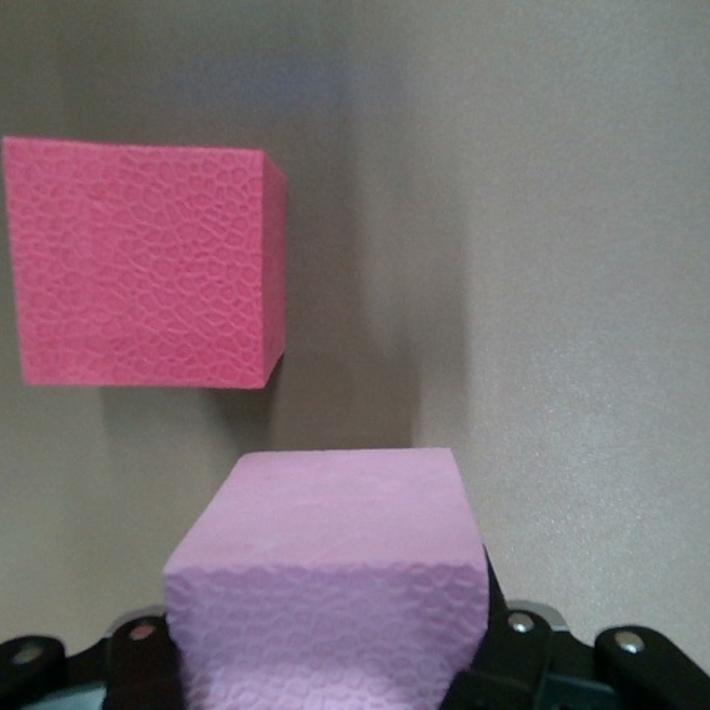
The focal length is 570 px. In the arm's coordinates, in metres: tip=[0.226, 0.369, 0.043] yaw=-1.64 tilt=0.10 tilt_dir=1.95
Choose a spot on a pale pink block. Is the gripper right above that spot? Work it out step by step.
Pale pink block: at (329, 570)
Spot straight below the gripper: (347, 565)
Gap right in the picture ≈ 0.005 m (measured parallel to the ground, though from here the point appears left of the landing spot)
Gap up in the picture ≈ 0.028 m
Picture right, in the arm's axes = (cos(yaw), sin(yaw)) = (cos(-1.64), sin(-1.64)) = (-0.069, -0.998)
Picture up, in the arm's axes = (-sin(yaw), cos(yaw)) = (0.998, -0.069)
Move = gap right × picture right + gap up × picture up = 0.005 × (-0.069, -0.998) + 0.028 × (0.998, -0.069) = (0.028, -0.007) m
Goal = tip + move = (0.226, 0.369) + (0.028, -0.007) = (0.254, 0.362) m
Distance to move = √(0.028² + (-0.007)²) = 0.029 m
Lined up (within 0.02 m)? 0.029 ≥ 0.02, so no
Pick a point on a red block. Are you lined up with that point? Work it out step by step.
Red block: at (136, 259)
Spot straight below the gripper: (347, 565)
Gap right in the picture ≈ -0.047 m
Gap up in the picture ≈ 0.087 m
Picture right, in the arm's axes = (cos(yaw), sin(yaw)) = (cos(-1.64), sin(-1.64)) = (-0.069, -0.998)
Picture up, in the arm's axes = (-sin(yaw), cos(yaw)) = (0.998, -0.069)
Move = gap right × picture right + gap up × picture up = -0.047 × (-0.069, -0.998) + 0.087 × (0.998, -0.069) = (0.090, 0.041) m
Goal = tip + move = (0.226, 0.369) + (0.090, 0.041) = (0.316, 0.410) m
Distance to move = √(0.090² + 0.041²) = 0.099 m
Lined up (within 0.02 m)? 0.099 ≥ 0.02, so no
